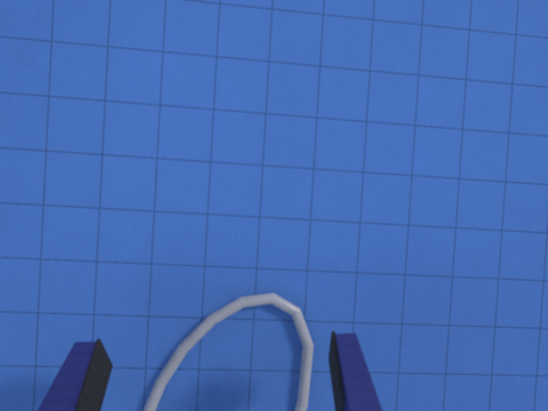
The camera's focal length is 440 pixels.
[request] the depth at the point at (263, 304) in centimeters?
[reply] 13.8 centimetres
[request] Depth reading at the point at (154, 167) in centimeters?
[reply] 13.6 centimetres
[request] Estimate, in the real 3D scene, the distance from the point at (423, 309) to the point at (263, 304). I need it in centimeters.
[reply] 5.4 centimetres
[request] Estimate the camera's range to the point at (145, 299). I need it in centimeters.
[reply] 13.7 centimetres
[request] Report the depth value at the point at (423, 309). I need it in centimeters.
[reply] 14.7 centimetres
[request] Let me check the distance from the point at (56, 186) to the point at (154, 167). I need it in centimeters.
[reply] 3.0 centimetres
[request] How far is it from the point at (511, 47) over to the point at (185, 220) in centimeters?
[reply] 12.2 centimetres
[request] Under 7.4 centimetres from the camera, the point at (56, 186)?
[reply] no
